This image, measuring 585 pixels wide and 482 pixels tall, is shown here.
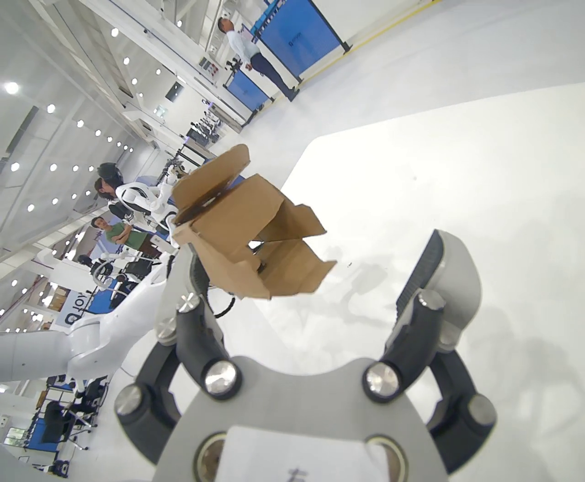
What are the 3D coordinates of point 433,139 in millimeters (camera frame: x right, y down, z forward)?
(270, -182, 434)

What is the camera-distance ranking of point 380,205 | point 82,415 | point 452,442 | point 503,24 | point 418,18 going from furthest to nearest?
1. point 82,415
2. point 418,18
3. point 503,24
4. point 380,205
5. point 452,442

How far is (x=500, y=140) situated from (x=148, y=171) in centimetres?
657.8

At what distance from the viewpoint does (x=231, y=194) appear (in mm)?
184

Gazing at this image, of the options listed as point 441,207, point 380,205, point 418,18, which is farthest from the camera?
point 418,18

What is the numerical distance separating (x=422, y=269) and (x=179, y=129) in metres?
6.740

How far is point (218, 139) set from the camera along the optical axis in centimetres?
574.3

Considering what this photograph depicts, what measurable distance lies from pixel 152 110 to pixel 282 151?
15.016 feet

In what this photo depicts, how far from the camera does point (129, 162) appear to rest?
5.305m

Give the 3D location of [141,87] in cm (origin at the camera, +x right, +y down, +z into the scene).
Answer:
(-378.3, -347.2, 504.4)

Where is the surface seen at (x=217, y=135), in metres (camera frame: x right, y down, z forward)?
(-2.068, -2.480, 5.633)

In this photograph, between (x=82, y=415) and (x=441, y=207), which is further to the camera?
(x=82, y=415)

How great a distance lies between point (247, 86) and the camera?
4810mm

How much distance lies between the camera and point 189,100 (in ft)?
17.189

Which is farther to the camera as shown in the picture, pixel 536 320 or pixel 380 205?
pixel 380 205

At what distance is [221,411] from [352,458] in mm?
31

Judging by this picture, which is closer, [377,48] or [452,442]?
[452,442]

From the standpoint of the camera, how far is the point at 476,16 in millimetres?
1579

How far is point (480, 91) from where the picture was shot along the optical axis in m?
1.236

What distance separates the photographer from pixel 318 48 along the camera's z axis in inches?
137.11

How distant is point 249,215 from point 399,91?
7.106 feet

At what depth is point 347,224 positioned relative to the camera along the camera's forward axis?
48.9cm

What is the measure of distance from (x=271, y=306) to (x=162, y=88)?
6775mm
